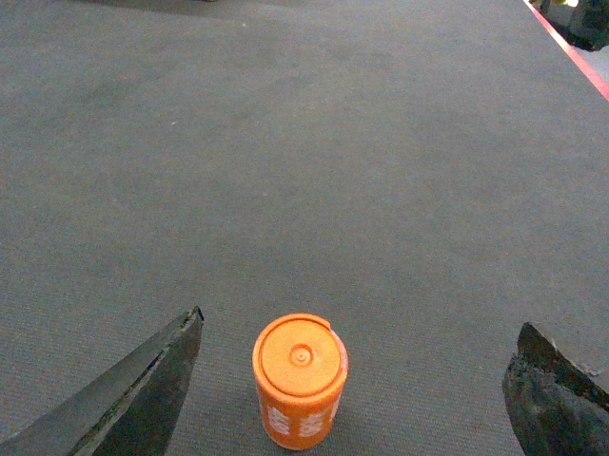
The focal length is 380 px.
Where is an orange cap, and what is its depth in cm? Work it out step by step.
Pixel: (300, 380)
Edges: (257, 389), (347, 373)
Apparent size = √((347 − 257)² + (389 − 373)²) = 91 px
Physical size ≈ 4.2 cm
Depth = focal length × physical size / apparent size = 380 × 4.2 / 91 = 17.5 cm
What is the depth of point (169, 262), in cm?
31.5
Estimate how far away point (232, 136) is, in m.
0.465
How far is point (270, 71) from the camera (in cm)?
61.5
